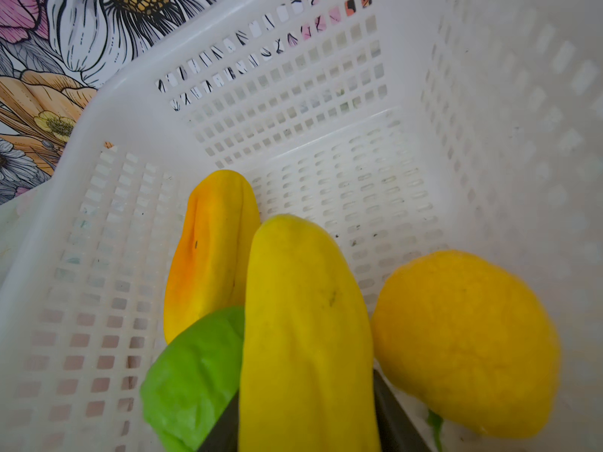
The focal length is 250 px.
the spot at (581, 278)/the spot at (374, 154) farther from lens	spot at (374, 154)
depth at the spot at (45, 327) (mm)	135
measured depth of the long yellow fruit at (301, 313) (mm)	68
